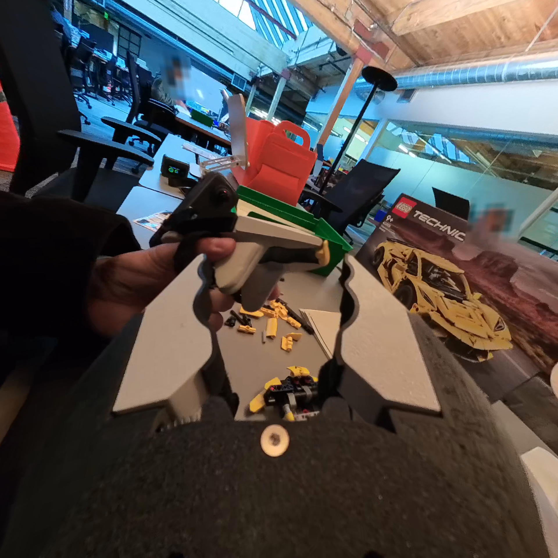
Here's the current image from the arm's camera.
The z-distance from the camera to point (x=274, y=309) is 40.1 cm.
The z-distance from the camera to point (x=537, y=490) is 31.7 cm.
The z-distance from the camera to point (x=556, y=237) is 330.7 cm.
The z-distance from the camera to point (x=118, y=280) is 19.9 cm.
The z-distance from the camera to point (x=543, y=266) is 35.9 cm.
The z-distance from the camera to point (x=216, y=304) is 19.5 cm.
